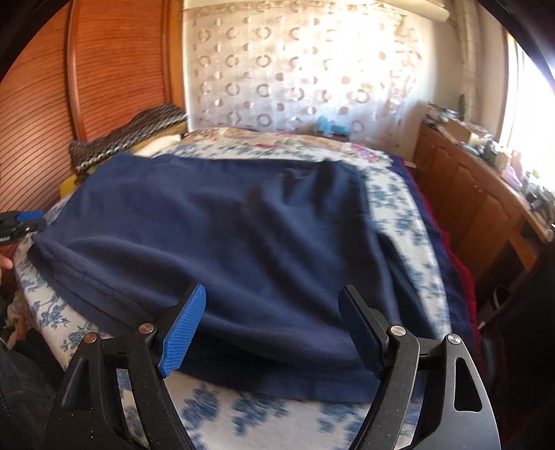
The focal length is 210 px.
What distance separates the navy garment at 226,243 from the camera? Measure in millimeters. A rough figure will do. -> 208mm
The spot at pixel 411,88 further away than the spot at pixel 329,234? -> yes
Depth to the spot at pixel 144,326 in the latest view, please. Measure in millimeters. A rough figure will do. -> 68mm
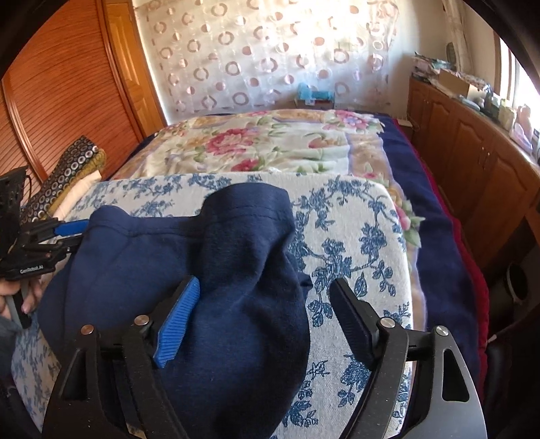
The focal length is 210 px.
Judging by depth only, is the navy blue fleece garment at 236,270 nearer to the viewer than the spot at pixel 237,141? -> yes
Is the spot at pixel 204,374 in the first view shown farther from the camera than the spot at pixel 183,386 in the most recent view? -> yes
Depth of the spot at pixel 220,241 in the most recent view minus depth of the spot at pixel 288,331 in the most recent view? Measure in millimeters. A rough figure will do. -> 26mm
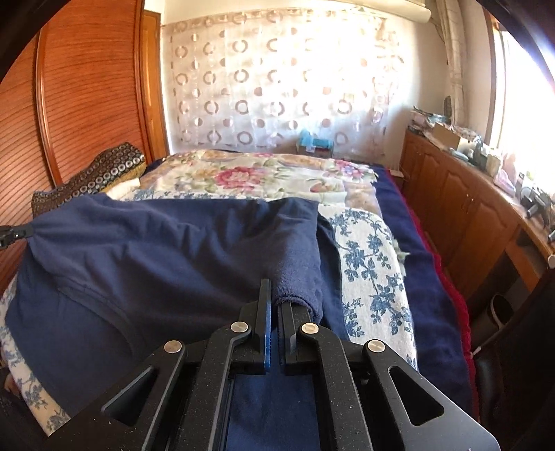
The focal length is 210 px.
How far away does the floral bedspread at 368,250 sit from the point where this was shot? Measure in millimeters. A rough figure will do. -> 265mm
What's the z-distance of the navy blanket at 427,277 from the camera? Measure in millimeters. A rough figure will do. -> 534mm
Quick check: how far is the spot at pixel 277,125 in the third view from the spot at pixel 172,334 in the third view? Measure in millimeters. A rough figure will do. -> 1994mm
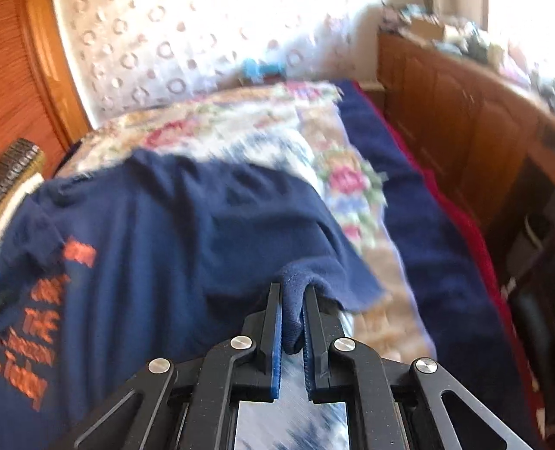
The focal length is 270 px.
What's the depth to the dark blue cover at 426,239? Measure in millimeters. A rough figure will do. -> 504mm
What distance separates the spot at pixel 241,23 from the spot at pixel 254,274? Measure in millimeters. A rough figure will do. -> 1940mm
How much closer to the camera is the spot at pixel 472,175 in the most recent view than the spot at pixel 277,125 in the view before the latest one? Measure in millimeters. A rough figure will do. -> 872mm
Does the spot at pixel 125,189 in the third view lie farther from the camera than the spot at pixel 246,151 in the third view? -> no
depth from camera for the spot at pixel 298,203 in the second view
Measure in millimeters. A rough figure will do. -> 195mm
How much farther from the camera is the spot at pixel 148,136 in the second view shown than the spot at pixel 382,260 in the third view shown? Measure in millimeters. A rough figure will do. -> 902mm
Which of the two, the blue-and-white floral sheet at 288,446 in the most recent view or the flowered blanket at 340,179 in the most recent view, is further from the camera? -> the flowered blanket
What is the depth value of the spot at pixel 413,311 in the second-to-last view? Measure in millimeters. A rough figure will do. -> 450mm
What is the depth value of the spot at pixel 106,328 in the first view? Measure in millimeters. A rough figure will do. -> 128mm
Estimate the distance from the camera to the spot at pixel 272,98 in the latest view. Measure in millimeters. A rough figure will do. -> 1120mm
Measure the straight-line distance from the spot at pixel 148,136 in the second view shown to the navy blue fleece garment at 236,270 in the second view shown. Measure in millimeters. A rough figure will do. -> 1423mm
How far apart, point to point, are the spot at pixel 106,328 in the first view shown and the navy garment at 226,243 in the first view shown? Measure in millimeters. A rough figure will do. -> 147mm
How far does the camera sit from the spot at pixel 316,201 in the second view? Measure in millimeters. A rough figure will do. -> 193mm
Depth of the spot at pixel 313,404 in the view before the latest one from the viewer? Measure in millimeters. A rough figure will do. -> 124mm
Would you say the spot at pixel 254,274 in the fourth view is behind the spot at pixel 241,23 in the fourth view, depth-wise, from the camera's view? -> no
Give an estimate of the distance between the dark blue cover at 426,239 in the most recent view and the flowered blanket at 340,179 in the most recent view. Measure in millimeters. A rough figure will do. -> 276mm
